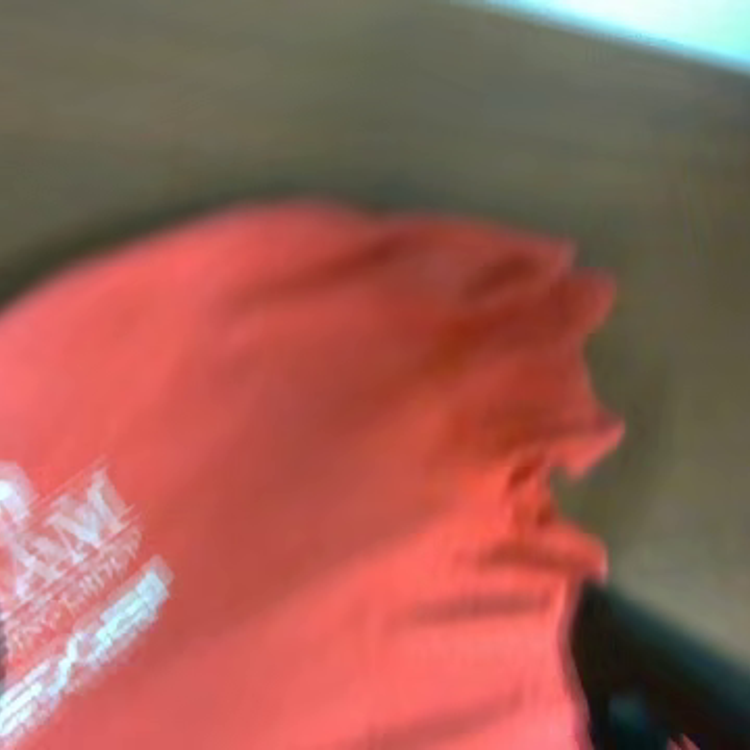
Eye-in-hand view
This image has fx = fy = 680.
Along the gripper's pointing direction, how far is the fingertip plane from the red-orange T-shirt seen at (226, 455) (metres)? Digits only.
0.215
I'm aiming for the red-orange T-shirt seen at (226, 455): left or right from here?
left
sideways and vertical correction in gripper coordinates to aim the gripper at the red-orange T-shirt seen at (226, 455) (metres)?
left by 0.030 and down by 0.111
